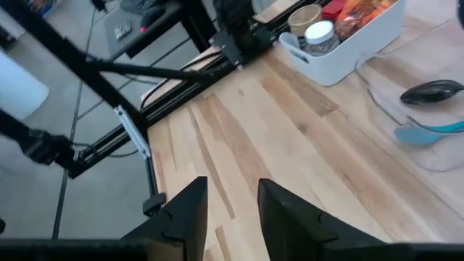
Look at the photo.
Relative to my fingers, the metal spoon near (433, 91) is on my right.
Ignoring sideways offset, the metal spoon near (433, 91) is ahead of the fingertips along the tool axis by 291 mm.
